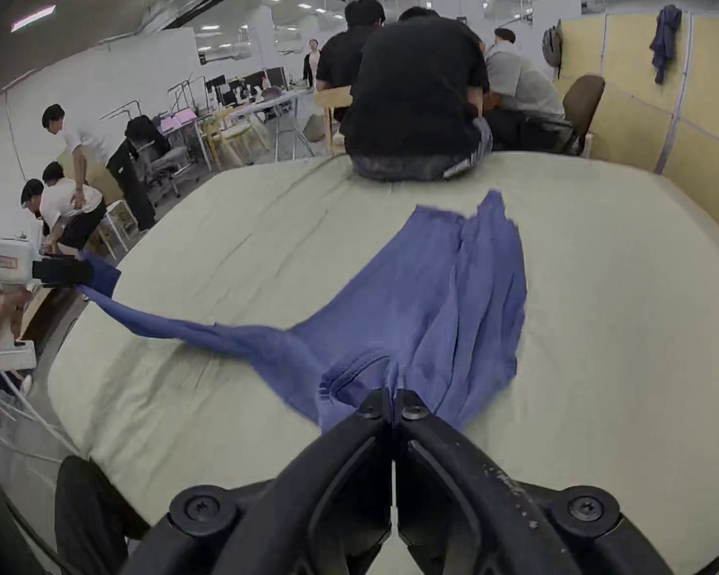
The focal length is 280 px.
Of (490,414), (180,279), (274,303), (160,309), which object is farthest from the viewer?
(180,279)

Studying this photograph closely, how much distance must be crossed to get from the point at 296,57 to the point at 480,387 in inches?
321.82

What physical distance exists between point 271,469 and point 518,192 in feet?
2.357

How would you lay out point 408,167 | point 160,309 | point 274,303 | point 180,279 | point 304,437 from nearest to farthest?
1. point 304,437
2. point 274,303
3. point 160,309
4. point 180,279
5. point 408,167

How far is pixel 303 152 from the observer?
190.3 cm

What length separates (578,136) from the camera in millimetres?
924

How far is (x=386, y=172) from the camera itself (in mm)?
702

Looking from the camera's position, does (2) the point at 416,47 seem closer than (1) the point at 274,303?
No

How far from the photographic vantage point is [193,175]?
3.247m

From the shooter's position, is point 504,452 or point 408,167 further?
point 408,167

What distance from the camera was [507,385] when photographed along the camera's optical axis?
27.7 centimetres

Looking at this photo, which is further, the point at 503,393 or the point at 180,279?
the point at 180,279

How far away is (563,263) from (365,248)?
1.181 ft

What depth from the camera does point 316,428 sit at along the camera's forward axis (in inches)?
11.61

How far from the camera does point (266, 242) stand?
59.4 cm

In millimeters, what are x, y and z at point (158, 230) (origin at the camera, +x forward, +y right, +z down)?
(818, -731, -191)

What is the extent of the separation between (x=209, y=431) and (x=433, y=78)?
0.845 meters

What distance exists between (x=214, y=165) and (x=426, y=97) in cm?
353.6

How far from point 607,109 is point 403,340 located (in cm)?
232.7

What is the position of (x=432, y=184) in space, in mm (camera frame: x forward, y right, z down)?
(647, 181, -263)

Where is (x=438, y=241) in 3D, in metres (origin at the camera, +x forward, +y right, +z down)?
(0.470, 0.139, -0.081)

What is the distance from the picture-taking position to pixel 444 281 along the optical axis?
400mm

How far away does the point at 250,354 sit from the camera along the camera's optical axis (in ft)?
1.211
